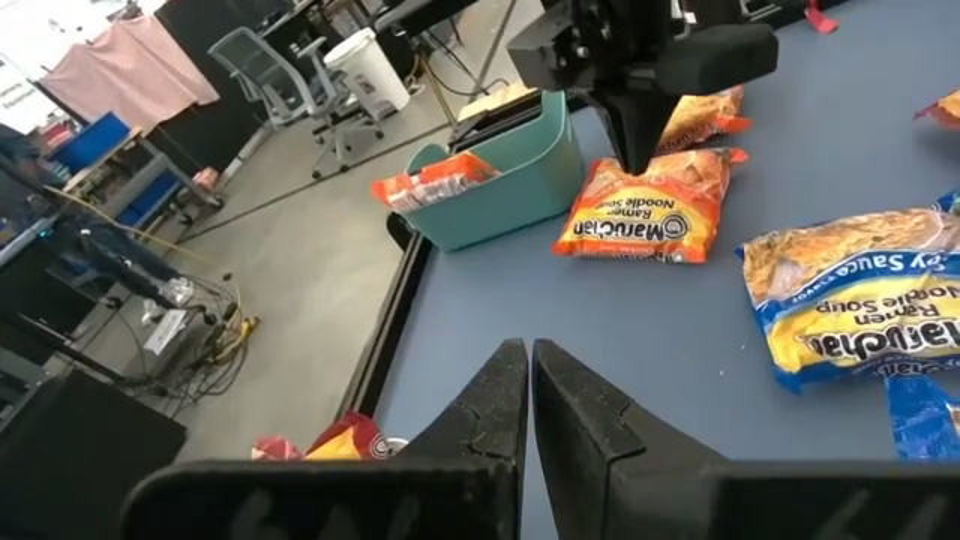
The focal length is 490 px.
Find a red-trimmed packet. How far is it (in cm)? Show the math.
Pixel: (408, 192)
Edges: (379, 200), (489, 164)
Size in pixels = √((489 - 379)² + (200 - 164)²) = 116 px
Physical size ≈ 11.7 cm
Depth = focal length · physical size / size in pixels = 490 · 11.7 / 116 = 49.4 cm
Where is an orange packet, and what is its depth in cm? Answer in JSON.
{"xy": [645, 216], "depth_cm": 38.2}
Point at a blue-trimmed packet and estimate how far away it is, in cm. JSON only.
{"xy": [851, 278], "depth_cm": 26.7}
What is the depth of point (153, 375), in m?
2.70
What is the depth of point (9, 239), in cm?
237.5
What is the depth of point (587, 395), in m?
0.08
